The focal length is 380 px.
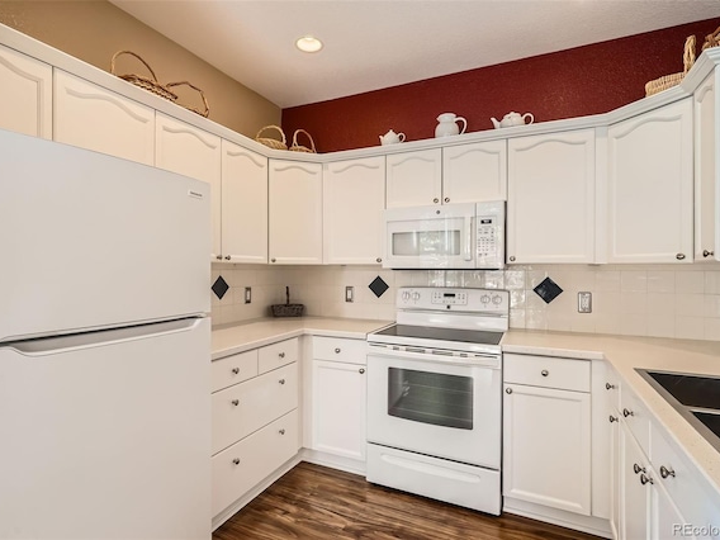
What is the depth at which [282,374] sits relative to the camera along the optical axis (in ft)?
7.73

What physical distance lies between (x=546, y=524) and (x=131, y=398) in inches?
82.3

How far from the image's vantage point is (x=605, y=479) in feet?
6.14

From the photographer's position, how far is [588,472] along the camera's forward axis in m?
1.91

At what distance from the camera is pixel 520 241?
7.63 feet

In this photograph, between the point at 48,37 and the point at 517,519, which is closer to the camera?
the point at 48,37

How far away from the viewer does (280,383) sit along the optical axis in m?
2.34

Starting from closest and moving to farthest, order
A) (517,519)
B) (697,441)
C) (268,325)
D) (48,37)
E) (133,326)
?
(697,441) < (133,326) < (48,37) < (517,519) < (268,325)

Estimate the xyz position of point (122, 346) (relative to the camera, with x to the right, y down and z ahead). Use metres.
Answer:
(-0.75, 0.24, 1.19)

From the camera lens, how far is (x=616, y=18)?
7.03 feet

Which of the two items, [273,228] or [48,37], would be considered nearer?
[48,37]

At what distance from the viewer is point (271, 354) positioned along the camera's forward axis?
7.40 feet

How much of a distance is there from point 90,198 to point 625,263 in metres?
2.42

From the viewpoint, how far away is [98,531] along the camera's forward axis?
112 centimetres

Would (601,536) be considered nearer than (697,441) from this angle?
No

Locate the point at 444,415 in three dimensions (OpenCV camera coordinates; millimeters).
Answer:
(467, 810, 2164)

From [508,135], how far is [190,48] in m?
2.02

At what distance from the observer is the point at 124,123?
5.59 ft

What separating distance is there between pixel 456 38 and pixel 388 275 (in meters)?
1.60

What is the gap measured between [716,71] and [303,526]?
2657 mm

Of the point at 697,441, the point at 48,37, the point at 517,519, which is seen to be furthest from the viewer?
the point at 517,519

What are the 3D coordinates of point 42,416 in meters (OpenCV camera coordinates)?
(-0.84, 0.38, 0.99)

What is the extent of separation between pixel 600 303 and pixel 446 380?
1089 mm
